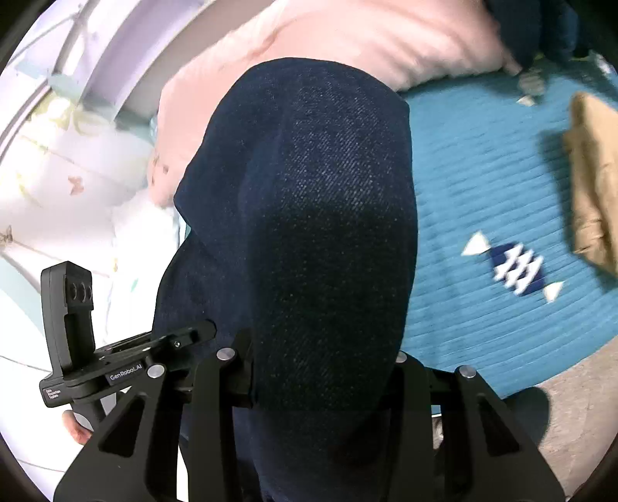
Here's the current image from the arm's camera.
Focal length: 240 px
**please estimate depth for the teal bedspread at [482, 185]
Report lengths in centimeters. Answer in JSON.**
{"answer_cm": 28.5}

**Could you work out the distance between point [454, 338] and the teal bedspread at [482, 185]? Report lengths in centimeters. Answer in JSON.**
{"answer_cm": 23.6}

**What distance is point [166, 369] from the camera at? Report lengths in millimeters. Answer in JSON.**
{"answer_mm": 67}

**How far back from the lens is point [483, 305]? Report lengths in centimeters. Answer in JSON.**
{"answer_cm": 25.6}

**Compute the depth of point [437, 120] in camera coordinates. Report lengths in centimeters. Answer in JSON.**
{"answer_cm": 34.1}

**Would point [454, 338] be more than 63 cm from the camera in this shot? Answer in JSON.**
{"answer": false}

